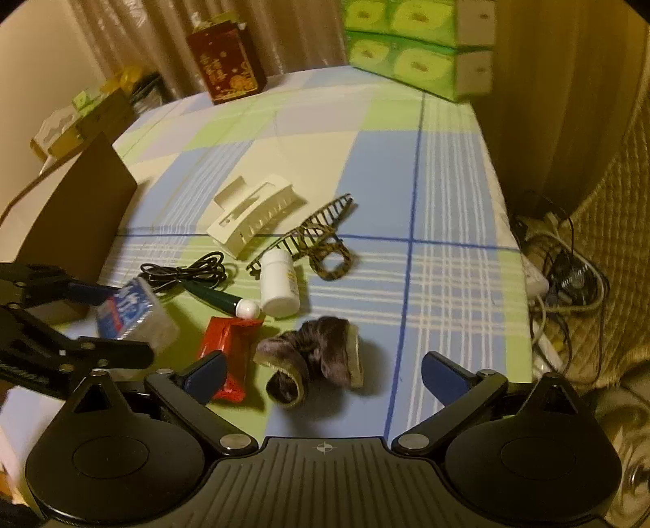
If the power strip and the leopard clip swapped places, which way would the power strip have to move across the image, left or right? -> left
Would shoving the power strip rightward bring it closer to the middle of the picture? -> no
In a depth map coloured red for near and blue for far, would the leopard clip be bluer than the purple scrunchie? -> yes
Should the operator aim the camera further left or right to push the brown cardboard container near (77, 215) out of the frame sooner? -> right
